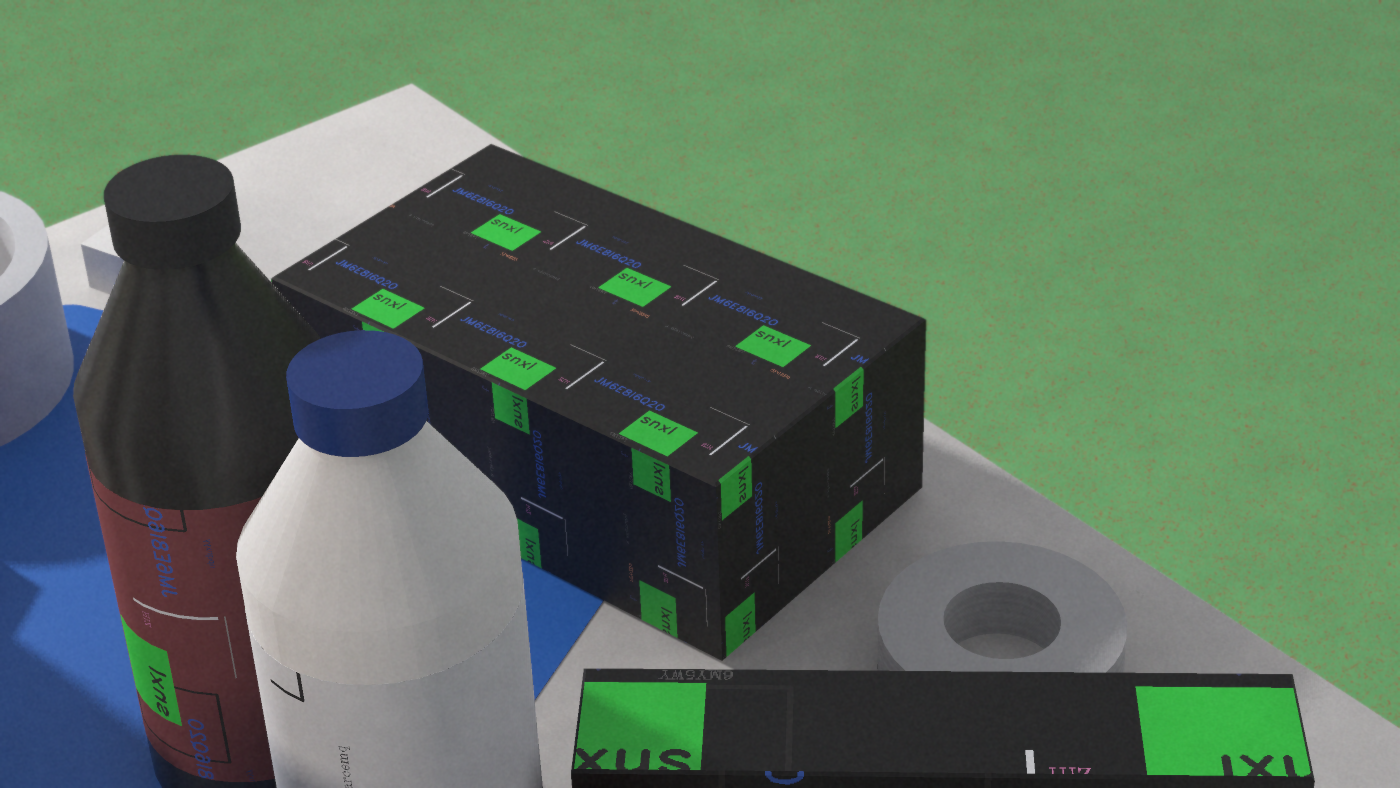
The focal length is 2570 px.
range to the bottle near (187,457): 60.3 cm
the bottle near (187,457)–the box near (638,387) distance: 15.6 cm
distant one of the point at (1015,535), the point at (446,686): The point at (1015,535)
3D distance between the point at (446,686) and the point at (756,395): 16.4 cm
